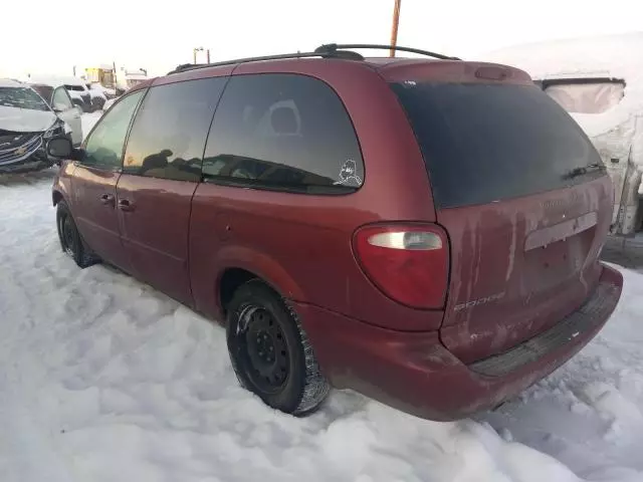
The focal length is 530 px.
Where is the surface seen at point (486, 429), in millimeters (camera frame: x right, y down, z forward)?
(735, 838, 2350)

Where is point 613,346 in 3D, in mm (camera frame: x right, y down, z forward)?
(1826, 663, 3305)

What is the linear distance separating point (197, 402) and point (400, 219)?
1539 mm

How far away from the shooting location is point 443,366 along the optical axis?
1935 millimetres

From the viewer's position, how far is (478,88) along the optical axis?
2.30 m

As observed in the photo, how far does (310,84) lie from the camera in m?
2.30

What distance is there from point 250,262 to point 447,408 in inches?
41.8

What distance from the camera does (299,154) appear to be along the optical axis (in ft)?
7.42

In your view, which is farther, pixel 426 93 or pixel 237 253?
pixel 237 253

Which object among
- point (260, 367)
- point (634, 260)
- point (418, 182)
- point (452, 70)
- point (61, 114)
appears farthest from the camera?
point (61, 114)

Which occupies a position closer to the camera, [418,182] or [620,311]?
[418,182]

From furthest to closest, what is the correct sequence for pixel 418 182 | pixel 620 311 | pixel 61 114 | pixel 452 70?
pixel 61 114 > pixel 620 311 > pixel 452 70 > pixel 418 182

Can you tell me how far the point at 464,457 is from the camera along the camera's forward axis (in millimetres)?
2205

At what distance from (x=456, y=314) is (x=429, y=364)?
21 cm

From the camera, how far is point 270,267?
2.34 meters

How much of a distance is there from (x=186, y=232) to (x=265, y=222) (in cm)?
72

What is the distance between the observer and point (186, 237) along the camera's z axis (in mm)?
2865

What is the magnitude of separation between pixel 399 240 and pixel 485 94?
0.88 m

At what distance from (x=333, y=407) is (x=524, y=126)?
5.34ft

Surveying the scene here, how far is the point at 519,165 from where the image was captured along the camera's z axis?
7.23 ft

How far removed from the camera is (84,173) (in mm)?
4102

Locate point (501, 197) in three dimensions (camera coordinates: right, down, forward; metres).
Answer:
(0.70, -0.17, 2.06)

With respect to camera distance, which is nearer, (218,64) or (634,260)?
(218,64)
